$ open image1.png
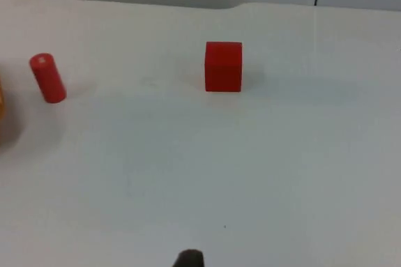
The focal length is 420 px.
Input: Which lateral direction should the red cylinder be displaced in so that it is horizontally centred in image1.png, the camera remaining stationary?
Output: right
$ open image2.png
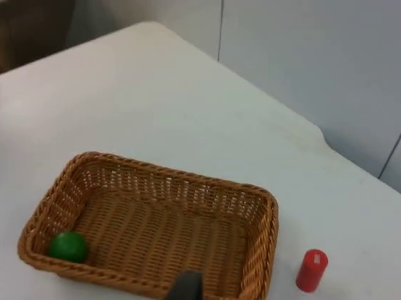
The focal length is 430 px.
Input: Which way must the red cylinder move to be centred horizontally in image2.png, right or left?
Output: left
